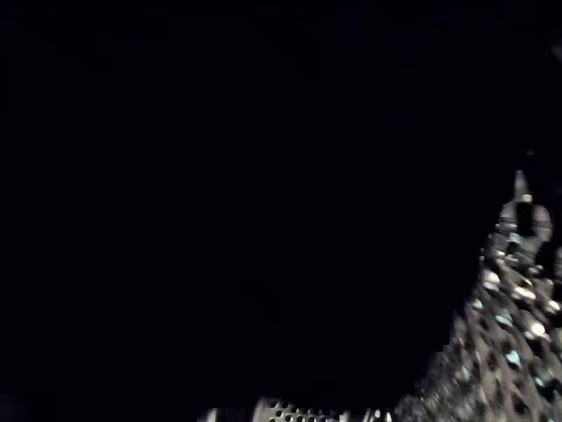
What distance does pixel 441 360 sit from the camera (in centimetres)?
8.0

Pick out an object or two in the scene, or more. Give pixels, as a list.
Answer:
- perforated drum wall [509, 352]
